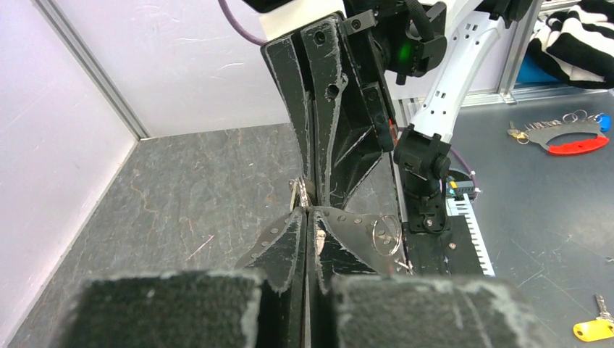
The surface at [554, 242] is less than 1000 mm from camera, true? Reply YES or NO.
YES

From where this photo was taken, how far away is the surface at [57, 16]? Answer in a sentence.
The distance from the camera to the surface at [57, 16] is 698 mm.

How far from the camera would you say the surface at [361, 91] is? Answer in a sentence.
In camera coordinates, the surface at [361, 91] has a depth of 205 mm.

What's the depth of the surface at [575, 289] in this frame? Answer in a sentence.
The camera sees the surface at [575, 289] at a depth of 452 mm.

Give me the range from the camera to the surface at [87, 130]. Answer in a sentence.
The estimated depth of the surface at [87, 130] from the camera is 776 mm.

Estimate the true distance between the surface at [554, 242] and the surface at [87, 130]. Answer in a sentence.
The real-world distance between the surface at [554, 242] and the surface at [87, 130] is approximately 1019 mm.

